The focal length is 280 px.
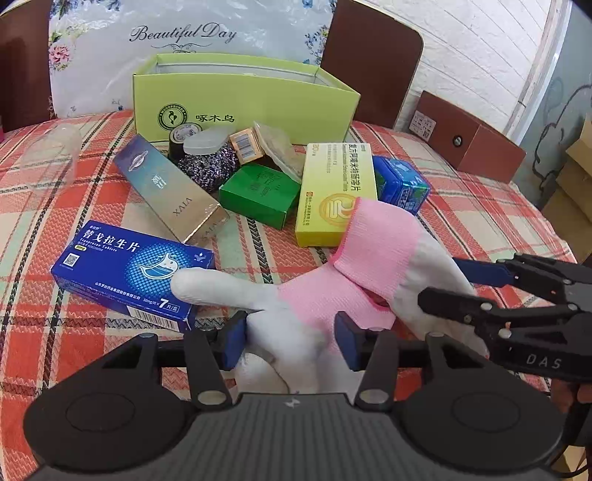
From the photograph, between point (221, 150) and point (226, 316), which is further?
point (221, 150)

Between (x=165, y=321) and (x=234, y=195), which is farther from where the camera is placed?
(x=234, y=195)

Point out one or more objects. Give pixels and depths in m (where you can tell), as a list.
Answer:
- checked tablecloth [37,222]
- yellow box [335,192]: 0.228 m
- glove [333,292]: 0.187 m
- blue pill box [129,270]: 0.150 m
- green open box [244,96]: 0.276 m

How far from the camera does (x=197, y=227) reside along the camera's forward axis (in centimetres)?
18.0

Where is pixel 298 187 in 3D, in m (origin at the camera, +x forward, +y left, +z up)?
(0.244, -0.005, 0.057)

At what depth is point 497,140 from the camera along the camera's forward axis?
418mm

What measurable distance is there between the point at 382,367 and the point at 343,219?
0.493 ft

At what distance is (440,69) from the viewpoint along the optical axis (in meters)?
0.468

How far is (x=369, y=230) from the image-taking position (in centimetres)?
18.9

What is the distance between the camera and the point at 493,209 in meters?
0.409

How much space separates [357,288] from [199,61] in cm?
40.6

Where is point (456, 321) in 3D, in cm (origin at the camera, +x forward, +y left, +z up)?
(15.1, -10.6, -4.6)

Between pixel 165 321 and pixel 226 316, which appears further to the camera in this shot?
pixel 226 316

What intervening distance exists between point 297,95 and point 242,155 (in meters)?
0.118

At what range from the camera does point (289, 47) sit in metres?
0.369

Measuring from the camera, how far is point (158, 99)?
0.246m

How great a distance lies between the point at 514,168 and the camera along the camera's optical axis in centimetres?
51.4

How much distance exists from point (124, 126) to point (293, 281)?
0.319m
